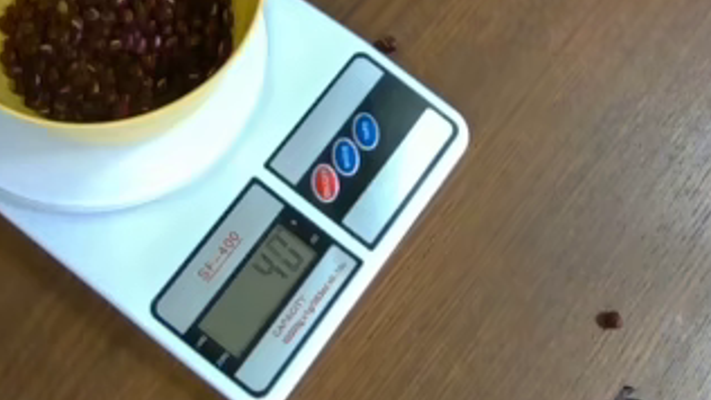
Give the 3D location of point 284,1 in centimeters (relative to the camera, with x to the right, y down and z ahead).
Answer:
(-3.2, -8.8, 31.9)

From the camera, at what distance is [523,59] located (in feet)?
1.157

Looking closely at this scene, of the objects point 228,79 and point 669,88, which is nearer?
point 228,79

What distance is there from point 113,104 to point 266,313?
0.100m

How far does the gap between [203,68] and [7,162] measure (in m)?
0.084

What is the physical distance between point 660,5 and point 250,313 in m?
0.250

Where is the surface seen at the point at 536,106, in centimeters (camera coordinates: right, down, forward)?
(8.2, -4.3, 34.6)

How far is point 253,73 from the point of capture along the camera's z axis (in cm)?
29.4

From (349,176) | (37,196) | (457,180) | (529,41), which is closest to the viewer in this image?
(37,196)

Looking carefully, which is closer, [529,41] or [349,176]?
[349,176]

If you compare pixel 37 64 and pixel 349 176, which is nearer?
pixel 37 64

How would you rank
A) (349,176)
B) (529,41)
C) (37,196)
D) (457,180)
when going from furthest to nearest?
(529,41)
(457,180)
(349,176)
(37,196)

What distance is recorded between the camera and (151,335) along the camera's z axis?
0.273 meters

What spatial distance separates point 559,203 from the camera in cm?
33.4

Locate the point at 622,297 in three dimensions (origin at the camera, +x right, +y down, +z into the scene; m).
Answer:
(0.111, 0.041, 0.325)

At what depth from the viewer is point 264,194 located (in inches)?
11.55

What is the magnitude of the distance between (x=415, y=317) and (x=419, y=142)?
0.073m

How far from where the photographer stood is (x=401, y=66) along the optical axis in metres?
0.343

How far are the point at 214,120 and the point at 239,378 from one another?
0.100 metres

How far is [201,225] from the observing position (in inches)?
11.22

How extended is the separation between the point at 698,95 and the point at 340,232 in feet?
0.612

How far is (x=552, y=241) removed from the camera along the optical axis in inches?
12.92

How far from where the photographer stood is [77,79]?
271 mm
